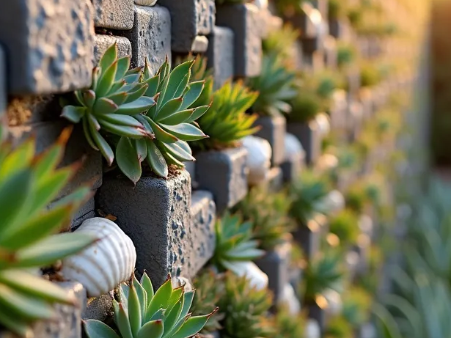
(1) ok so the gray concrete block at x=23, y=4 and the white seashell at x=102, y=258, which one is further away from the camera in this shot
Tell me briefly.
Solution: The white seashell lies farther out.
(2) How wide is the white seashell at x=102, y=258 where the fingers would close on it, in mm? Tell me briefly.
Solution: Close to 60 millimetres.
